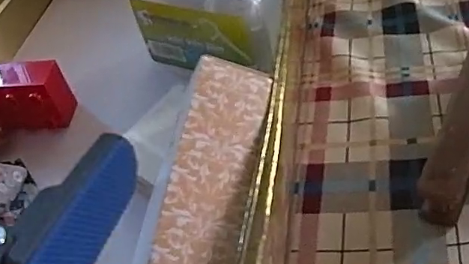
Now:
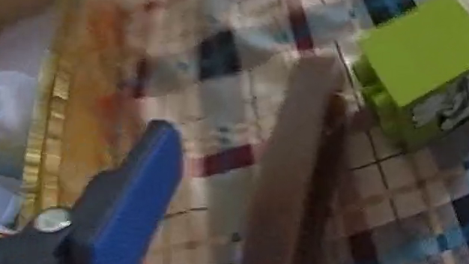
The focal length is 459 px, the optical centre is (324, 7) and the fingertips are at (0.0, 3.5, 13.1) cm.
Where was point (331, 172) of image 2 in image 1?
out of view
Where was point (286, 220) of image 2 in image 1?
out of view
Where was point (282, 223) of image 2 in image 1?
out of view
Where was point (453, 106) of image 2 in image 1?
out of view
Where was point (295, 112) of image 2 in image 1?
out of view
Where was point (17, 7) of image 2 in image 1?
out of view
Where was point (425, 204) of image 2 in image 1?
out of view
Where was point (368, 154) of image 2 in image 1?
out of view
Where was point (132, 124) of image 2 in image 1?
[323, 53]
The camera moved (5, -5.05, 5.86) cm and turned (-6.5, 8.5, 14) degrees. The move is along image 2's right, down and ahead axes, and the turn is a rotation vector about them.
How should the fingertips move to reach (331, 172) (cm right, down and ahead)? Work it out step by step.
In image 1: out of view, so can't triangulate
Estimated depth ≈ 14.7 cm
Right of the camera ≈ 0.2 cm
Down from the camera ≈ 5.5 cm
From the fingertips = (right, down, depth) − fingertips = (0.2, 5.5, 14.7) − (0.0, 3.5, 13.1) = (0.2, 2.0, 1.6) cm
Would closing now pinch that exact spot? no
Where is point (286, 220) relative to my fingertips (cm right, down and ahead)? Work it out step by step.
In image 1: out of view, so can't triangulate
Estimated depth ≈ 12.0 cm
Right of the camera ≈ -1.1 cm
Down from the camera ≈ 6.0 cm
From the fingertips = (right, down, depth) − fingertips = (-1.1, 6.0, 12.0) − (0.0, 3.5, 13.1) = (-1.1, 2.5, -1.1) cm
Would closing now pinch that exact spot? no
